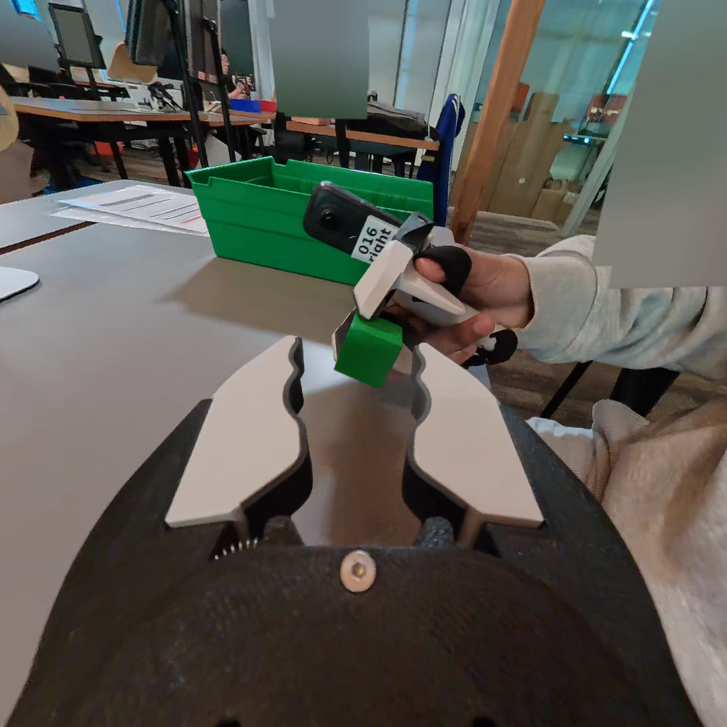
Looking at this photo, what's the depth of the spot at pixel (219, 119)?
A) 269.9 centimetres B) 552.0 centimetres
A
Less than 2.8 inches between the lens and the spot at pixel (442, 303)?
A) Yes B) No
B
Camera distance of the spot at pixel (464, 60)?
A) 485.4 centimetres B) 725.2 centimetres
A
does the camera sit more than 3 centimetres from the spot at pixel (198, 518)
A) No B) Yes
B
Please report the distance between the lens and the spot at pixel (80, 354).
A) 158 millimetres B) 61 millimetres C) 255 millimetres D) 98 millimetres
C
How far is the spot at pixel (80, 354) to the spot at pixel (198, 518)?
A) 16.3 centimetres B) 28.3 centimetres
B
